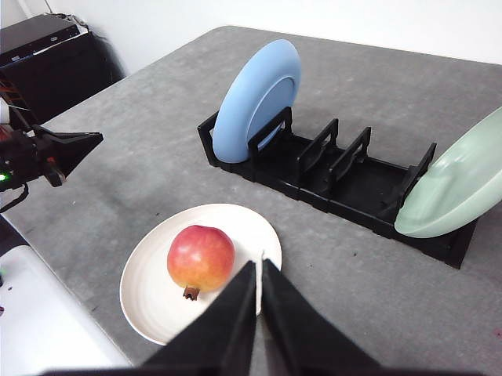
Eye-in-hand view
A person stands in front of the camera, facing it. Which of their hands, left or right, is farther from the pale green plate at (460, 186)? right
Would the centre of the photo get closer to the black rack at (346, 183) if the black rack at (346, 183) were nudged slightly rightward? no
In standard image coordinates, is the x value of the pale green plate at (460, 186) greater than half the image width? yes
